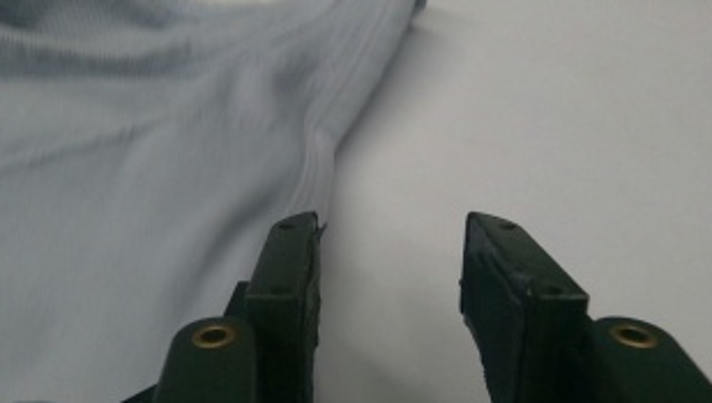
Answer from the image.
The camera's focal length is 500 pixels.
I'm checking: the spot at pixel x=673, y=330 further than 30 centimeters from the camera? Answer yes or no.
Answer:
no
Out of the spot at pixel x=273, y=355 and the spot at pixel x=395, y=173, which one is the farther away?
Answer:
spot at pixel x=395, y=173
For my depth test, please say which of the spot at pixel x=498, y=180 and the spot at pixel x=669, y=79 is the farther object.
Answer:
spot at pixel x=669, y=79
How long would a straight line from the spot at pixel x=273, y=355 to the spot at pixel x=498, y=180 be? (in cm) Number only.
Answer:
12.1
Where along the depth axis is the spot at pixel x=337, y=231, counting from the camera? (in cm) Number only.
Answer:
15.7
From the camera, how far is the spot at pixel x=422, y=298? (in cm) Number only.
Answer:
14.3
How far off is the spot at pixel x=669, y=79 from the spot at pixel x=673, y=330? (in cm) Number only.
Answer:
11.6
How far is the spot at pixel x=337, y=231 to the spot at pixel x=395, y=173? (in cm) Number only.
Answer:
3.1
